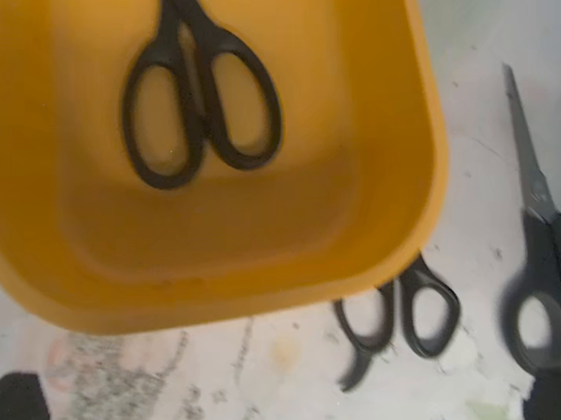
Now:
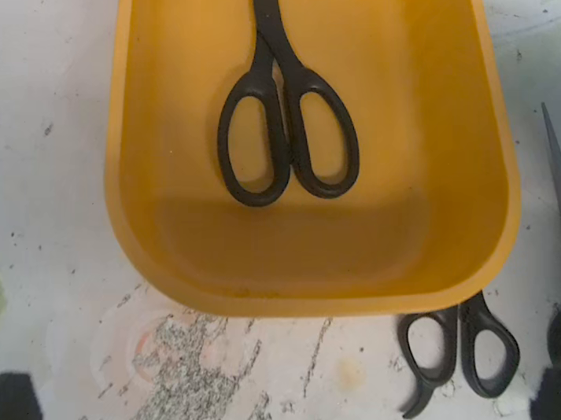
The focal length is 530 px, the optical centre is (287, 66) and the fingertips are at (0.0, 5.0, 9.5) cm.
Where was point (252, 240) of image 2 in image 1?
[168, 226]
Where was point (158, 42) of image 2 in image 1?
[44, 14]
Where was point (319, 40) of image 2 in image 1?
out of view
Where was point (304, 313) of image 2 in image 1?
[223, 315]
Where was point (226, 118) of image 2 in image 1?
[131, 93]
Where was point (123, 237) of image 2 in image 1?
out of view
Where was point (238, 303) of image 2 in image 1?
[147, 310]
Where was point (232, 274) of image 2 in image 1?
[148, 266]
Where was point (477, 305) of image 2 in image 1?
[415, 265]
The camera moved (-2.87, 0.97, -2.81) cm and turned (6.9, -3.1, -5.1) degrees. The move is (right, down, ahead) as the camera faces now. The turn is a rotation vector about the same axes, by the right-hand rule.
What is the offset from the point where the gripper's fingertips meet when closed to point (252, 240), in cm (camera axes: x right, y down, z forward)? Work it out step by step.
In image 1: (168, 226)
Lens distortion: small
With the camera's turn undone = (168, 226) rotated by (-6.9, 3.1, 5.1) degrees = (176, 286)
Shift in x = 176 - 252 = -76 px
Pixels from centre = 176 - 287 = -111 px
Depth = (focal length * move right - pixels from centre * move ahead) / shift = (530 * (-2.87) - (-111) * (-2.81)) / (-76) = (-1521.1 - 311.91) / (-76) = -1833.01 / (-76) = 24.1 cm
Right of the camera: about -1.6 cm
Down from the camera: about 7.4 cm
From the fingertips = (right, down, depth) - fingertips = (-1.6, 7.4, 24.1) - (0.0, 5.0, 9.5) = (-1.6, 2.4, 14.6) cm
Between the fingers? no
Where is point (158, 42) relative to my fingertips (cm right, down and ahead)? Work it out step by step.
In image 1: (44, 14)
Lens distortion: small
With the camera's turn undone = (44, 14) rotated by (-6.9, 3.1, 5.1) degrees = (82, 59)
Shift in x = 82 - 158 = -76 px
Pixels from centre = 82 - 287 = -205 px
Depth = (focal length * move right - pixels from centre * move ahead) / shift = (530 * (-2.87) - (-205) * (-2.81)) / (-76) = (-1521.1 - 576.05) / (-76) = -2097.15 / (-76) = 27.6 cm
Right of the camera = (x - centre x) * depth / focal length = (158 - 287) * 27.6 / 530 = -6.7 cm
Down from the camera = (y - centre y) * depth / focal length = (42 - 66) * 27.6 / 530 = -1.2 cm
From the fingertips = (right, down, depth) - fingertips = (-6.7, -1.2, 27.6) - (0.0, 5.0, 9.5) = (-6.7, -6.2, 18.1) cm
Between the fingers? no
